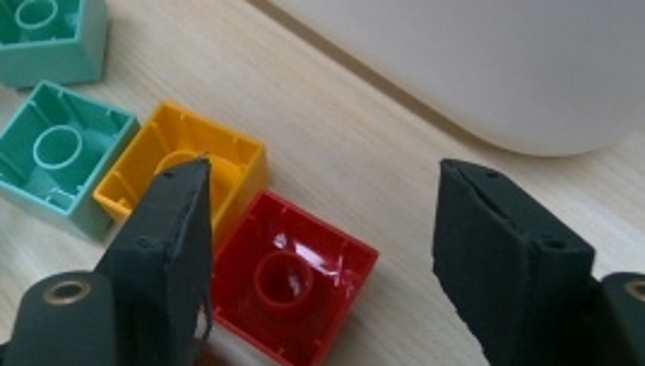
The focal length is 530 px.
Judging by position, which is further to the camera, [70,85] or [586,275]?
[70,85]

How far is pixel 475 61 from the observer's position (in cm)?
12.4

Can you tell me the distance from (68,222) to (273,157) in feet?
0.19

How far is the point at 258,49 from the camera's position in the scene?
0.565ft

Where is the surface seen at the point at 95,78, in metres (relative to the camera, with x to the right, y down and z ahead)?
(-0.073, -0.033, 0.160)

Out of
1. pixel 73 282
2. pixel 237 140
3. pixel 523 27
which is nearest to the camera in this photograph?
pixel 73 282

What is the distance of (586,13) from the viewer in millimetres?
99

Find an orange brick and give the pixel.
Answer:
(184, 157)

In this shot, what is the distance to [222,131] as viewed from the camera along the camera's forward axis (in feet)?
0.43

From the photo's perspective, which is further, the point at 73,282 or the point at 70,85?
the point at 70,85

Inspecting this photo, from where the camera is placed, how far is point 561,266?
0.235 feet

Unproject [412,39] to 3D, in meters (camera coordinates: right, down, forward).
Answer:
(0.022, -0.036, 0.133)

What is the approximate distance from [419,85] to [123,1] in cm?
11.2

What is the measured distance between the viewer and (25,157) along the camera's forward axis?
0.14 m

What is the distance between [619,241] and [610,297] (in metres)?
0.09

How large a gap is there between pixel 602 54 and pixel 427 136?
58mm

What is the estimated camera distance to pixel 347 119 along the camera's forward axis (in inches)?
6.30

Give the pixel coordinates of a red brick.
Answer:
(292, 278)

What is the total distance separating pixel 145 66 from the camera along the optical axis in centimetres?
16.8
